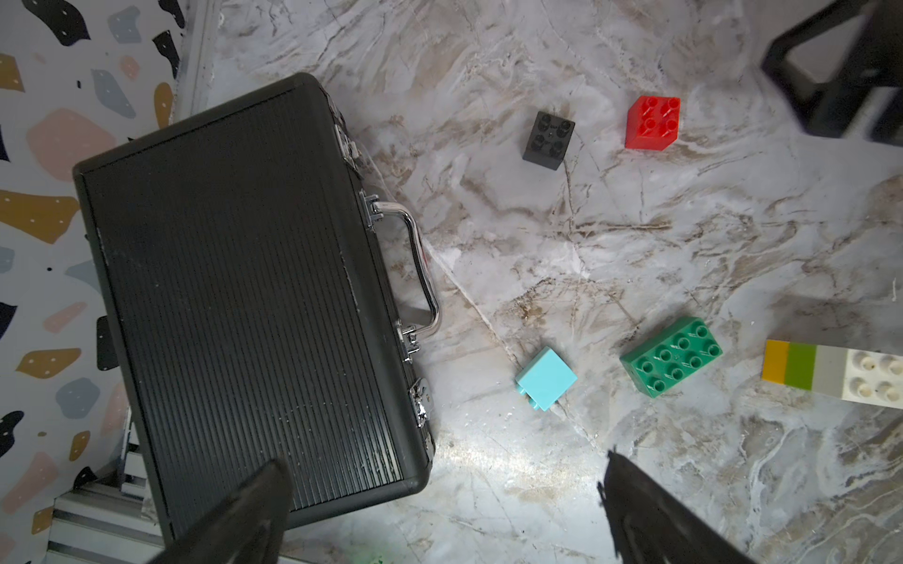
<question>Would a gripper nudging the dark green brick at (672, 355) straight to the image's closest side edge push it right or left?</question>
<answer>Right</answer>
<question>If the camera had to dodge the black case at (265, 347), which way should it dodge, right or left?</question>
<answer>Right</answer>
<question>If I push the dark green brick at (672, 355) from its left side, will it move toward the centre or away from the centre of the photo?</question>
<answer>Away from the centre</answer>
